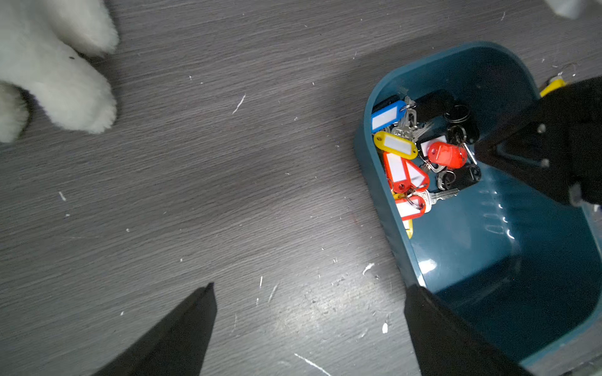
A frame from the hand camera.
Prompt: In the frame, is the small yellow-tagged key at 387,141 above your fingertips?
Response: yes

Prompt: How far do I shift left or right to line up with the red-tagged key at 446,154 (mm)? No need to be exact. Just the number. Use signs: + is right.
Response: +152

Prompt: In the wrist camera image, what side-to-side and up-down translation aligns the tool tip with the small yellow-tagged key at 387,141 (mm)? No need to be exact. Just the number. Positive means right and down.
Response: (+86, -24)

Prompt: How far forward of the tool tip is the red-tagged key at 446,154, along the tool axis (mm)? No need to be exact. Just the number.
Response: 153

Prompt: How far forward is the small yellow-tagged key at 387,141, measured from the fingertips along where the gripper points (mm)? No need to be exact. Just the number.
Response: 152

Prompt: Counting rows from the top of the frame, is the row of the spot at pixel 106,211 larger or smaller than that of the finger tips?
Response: smaller

